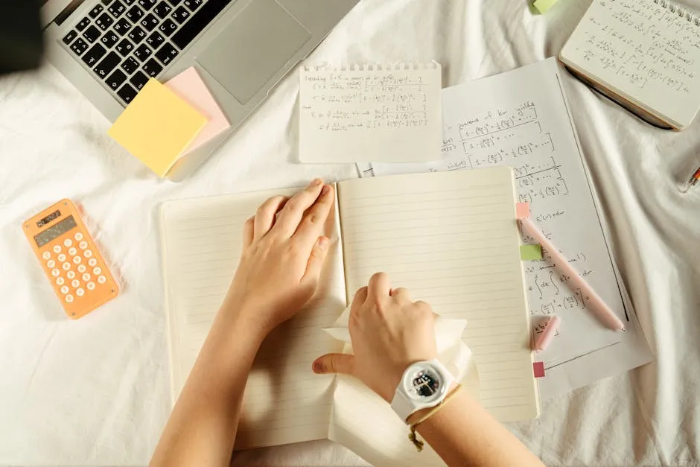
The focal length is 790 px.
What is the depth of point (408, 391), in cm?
65.3
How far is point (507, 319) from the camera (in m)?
0.745
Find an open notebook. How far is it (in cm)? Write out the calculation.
Pixel: (367, 239)
Endpoints: (167, 316), (522, 269)
Span in the image = sqrt((522 - 167)^2 + (316 - 269)^2) = 358 px
Real span: about 34.2 cm
Distance from the camera = focal length * real span / span in the image = 790 * 34.2 / 358 = 75.5 cm
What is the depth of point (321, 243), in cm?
74.8
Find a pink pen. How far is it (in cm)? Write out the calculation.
Pixel: (574, 277)
Endpoints: (517, 210), (619, 329)
Span in the image = sqrt((619 - 517)^2 + (329 - 210)^2) = 157 px
Real span: about 14.8 cm
Distance from the camera = focal length * real span / span in the image = 790 * 14.8 / 157 = 74.5 cm
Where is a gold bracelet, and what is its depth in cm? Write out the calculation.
Pixel: (427, 416)
Endpoints: (411, 442), (457, 384)
Span in the image = sqrt((457 - 411)^2 + (442 - 384)^2) = 74 px
Real span: about 6.1 cm
Distance from the camera = focal length * real span / span in the image = 790 * 6.1 / 74 = 65.1 cm
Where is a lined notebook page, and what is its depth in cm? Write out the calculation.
Pixel: (282, 351)
Endpoints: (184, 201), (313, 438)
Span in the image = sqrt((313 - 184)^2 + (438 - 201)^2) = 270 px
Real span: about 25.8 cm
Distance from the camera = focal length * real span / span in the image = 790 * 25.8 / 270 = 75.5 cm
